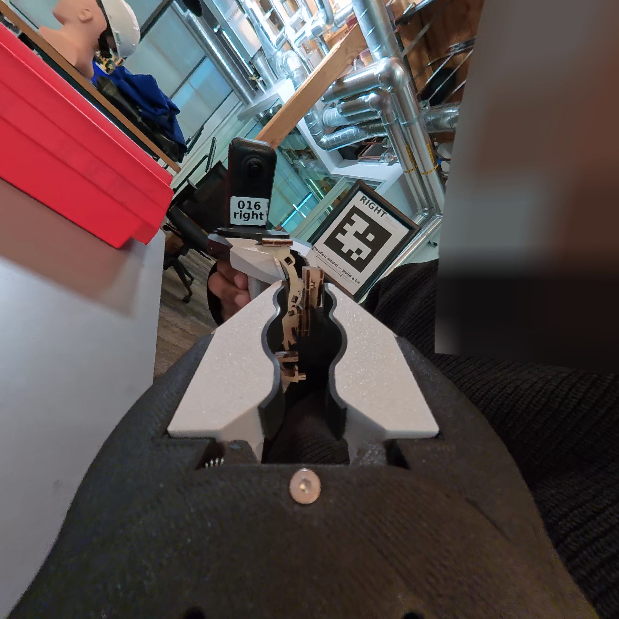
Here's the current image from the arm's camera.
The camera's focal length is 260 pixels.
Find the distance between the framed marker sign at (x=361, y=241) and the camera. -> 80.4 cm
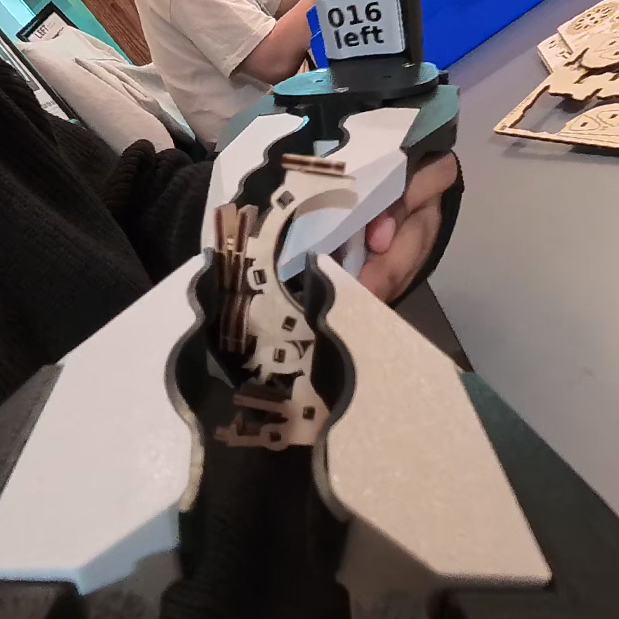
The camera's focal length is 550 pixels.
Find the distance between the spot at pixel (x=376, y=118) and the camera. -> 20.8 cm
